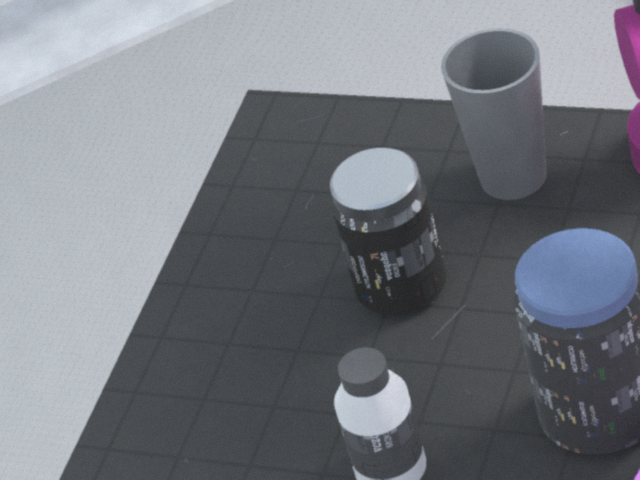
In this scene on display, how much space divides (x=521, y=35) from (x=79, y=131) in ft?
4.397

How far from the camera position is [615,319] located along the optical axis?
138.3 cm

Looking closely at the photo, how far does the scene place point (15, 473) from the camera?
97.34 inches

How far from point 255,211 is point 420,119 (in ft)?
0.476

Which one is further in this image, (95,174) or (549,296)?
(95,174)

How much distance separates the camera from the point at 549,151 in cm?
167.4

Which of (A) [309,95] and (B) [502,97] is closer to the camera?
(B) [502,97]

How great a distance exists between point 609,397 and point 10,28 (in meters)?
1.754

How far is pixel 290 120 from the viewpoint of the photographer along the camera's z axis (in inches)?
69.25

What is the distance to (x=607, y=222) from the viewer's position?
5.280 feet

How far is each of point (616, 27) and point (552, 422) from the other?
0.981 feet

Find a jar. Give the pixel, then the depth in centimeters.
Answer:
[582, 338], 138.1 centimeters

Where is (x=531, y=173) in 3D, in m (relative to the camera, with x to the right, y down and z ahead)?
(0.149, -0.047, 1.632)

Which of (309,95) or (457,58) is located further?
(309,95)

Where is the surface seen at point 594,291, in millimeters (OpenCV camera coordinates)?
(164, 31, 1380)

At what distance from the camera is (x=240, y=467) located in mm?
1516

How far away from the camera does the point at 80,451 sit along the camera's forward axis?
1556 millimetres

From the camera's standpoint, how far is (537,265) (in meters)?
1.405
